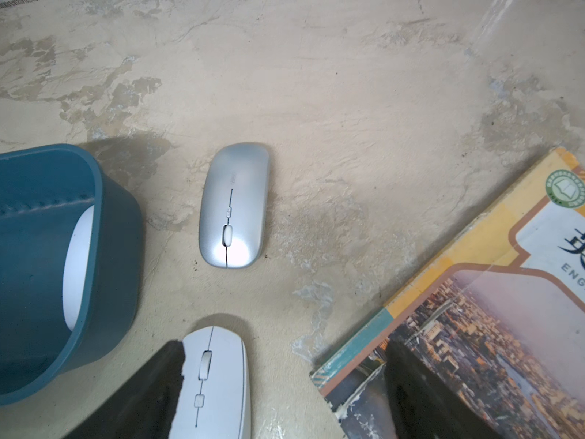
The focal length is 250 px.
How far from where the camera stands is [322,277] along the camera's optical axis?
0.678 feet

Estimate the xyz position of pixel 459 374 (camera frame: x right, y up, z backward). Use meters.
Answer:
(0.110, -0.095, -0.168)

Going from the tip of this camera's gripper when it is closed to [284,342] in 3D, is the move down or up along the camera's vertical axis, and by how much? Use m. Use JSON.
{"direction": "down", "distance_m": 0.040}

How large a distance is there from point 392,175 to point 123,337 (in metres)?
0.264

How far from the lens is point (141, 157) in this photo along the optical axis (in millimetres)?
257

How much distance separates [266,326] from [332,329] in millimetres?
52

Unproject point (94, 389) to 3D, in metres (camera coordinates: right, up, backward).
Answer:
(-0.162, -0.129, -0.196)

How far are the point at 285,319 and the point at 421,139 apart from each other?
195 millimetres

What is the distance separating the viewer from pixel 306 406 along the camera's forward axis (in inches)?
7.14

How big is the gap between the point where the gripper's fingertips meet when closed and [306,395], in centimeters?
11.4

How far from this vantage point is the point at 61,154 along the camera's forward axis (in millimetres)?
190

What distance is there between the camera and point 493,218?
0.197 metres

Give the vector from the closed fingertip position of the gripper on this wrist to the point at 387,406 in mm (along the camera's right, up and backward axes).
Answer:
(65, -65, -70)

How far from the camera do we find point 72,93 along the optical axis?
0.965 ft

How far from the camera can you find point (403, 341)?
178mm

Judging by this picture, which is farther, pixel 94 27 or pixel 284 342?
pixel 94 27

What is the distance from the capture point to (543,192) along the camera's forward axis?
0.653 ft

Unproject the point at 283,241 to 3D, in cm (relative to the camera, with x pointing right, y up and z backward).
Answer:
(-0.8, -1.8, -21.9)

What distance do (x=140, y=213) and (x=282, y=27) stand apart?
255 millimetres

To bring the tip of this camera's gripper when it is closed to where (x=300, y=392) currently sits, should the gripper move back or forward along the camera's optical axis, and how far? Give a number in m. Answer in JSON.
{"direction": "forward", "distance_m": 0.089}

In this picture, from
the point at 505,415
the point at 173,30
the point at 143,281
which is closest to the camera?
the point at 505,415

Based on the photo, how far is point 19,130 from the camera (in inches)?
11.21

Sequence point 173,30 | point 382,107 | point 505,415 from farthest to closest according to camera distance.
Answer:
point 173,30 → point 382,107 → point 505,415

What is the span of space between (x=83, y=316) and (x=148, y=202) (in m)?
0.119

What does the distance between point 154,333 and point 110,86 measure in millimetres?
277

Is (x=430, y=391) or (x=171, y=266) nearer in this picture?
(x=430, y=391)

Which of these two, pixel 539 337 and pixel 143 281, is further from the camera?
pixel 143 281
